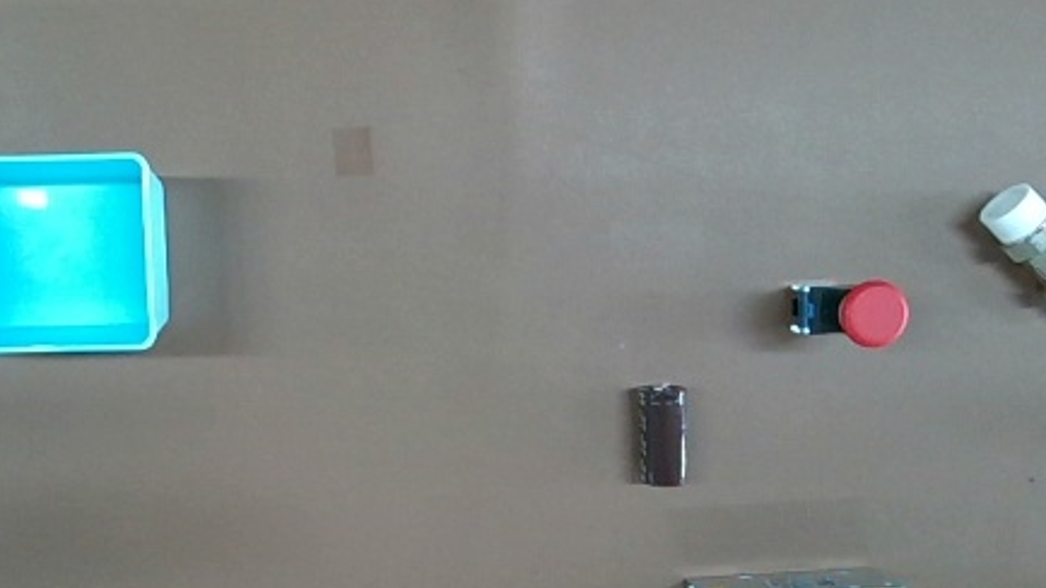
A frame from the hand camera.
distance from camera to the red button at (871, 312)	21 inches
